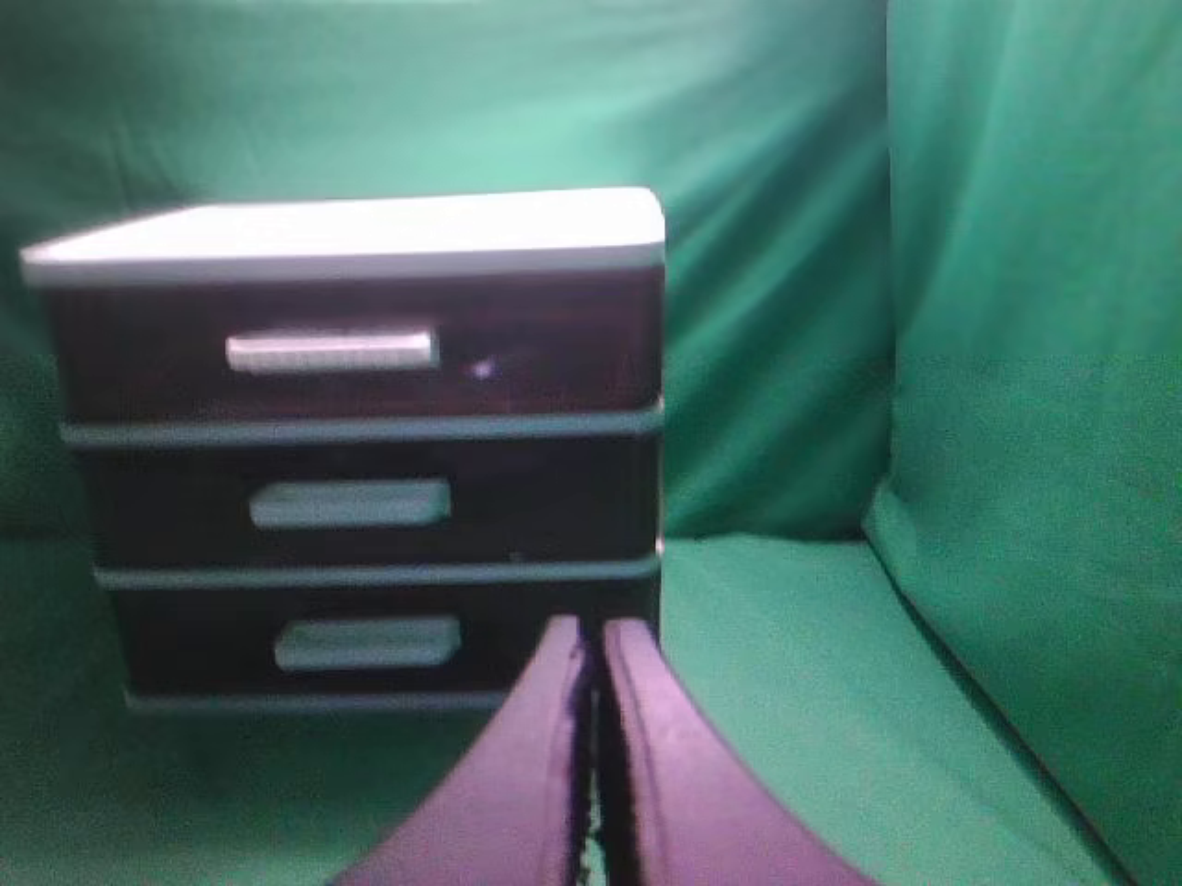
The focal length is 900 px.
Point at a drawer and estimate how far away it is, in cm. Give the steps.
Location: (523, 502)
Edges: (91, 512), (657, 497)
Span in pixels = √((657 − 91)² + (512 − 497)²) = 566 px
Physical span ≈ 31.2 cm
Depth = focal length × physical span / span in pixels = 900 × 31.2 / 566 = 49.6 cm
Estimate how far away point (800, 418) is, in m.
0.730
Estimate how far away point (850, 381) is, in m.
0.718
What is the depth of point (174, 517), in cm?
50.6
